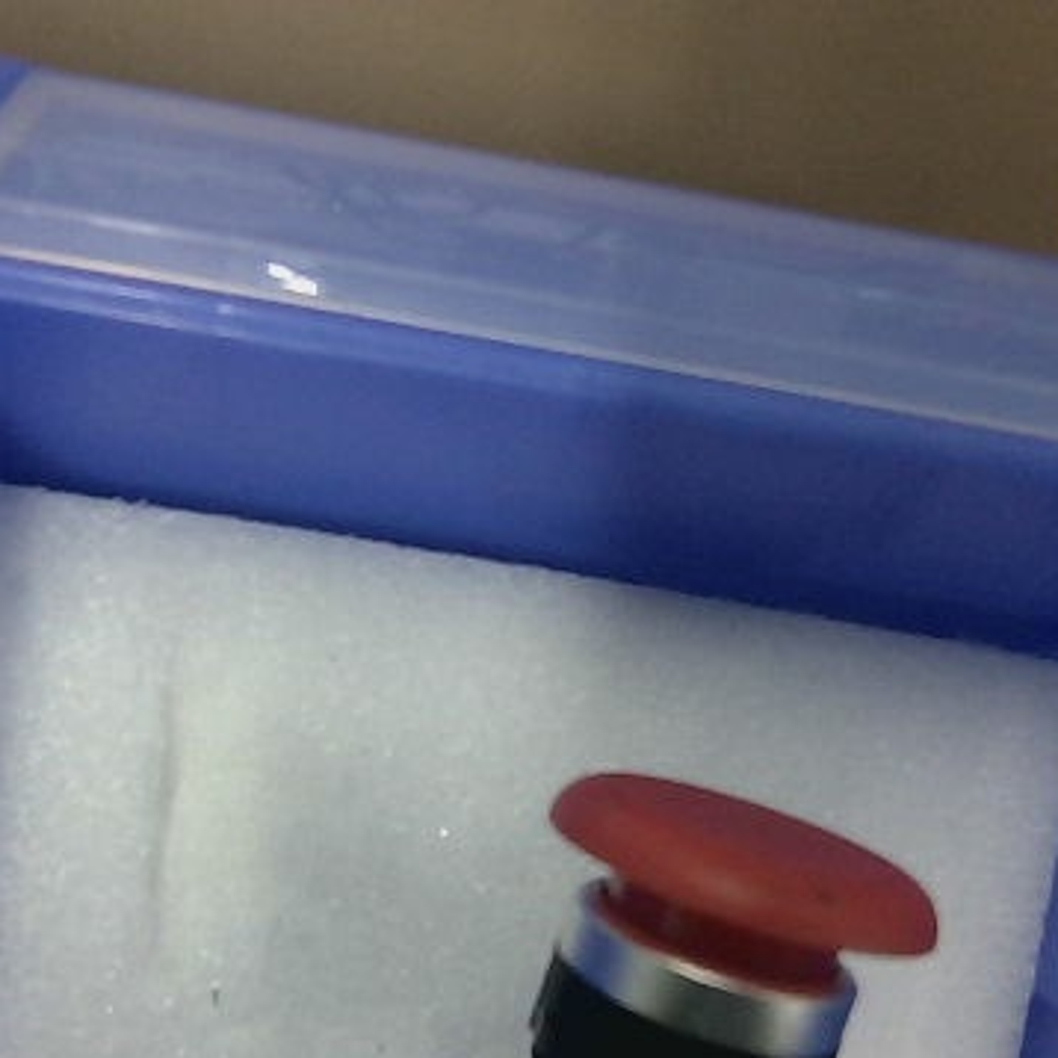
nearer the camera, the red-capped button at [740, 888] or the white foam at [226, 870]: The red-capped button.
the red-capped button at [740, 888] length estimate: 1.6 in.
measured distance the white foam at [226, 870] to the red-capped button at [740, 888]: 3.4 in.
